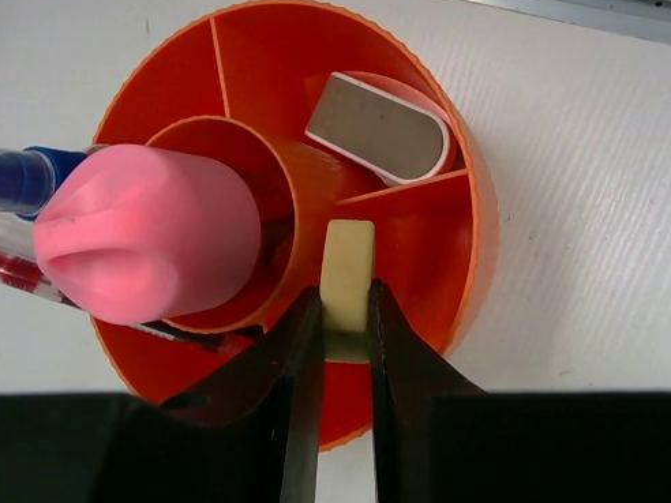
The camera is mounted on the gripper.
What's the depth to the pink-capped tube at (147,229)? approximately 114 mm
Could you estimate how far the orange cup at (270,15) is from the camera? approximately 178 mm
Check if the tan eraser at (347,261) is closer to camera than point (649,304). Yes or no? yes
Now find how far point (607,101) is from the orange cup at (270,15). approximately 144 mm
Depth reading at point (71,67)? approximately 335 mm
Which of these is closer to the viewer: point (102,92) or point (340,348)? point (340,348)
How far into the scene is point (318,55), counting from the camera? approximately 204 mm
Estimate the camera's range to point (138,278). approximately 120 mm
